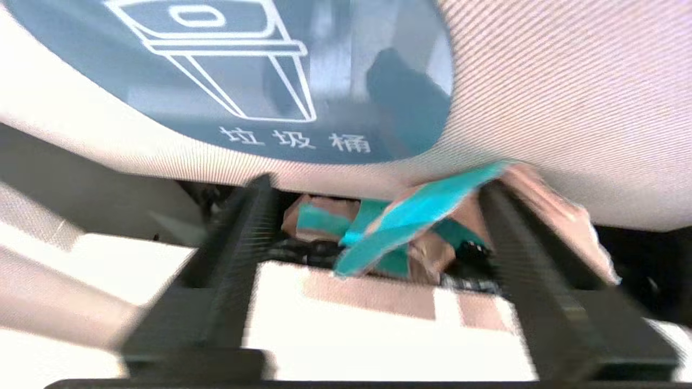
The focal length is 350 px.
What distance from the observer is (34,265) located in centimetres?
23.4
